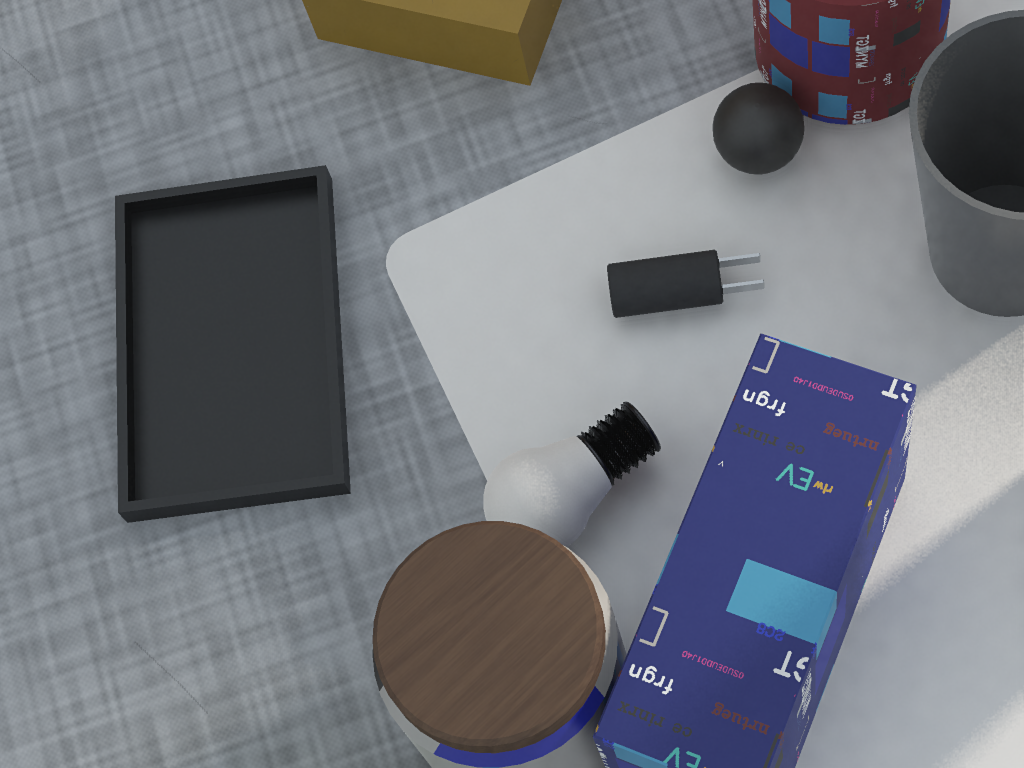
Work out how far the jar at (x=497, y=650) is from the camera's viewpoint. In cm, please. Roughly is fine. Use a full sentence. Judging by eye, the jar at (x=497, y=650) is 71 cm from the camera.
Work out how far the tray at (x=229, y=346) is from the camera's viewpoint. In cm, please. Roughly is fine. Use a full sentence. Judging by eye, the tray at (x=229, y=346) is 90 cm from the camera.
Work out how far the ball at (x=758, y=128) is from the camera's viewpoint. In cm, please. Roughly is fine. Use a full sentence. Judging by eye, the ball at (x=758, y=128) is 86 cm from the camera.
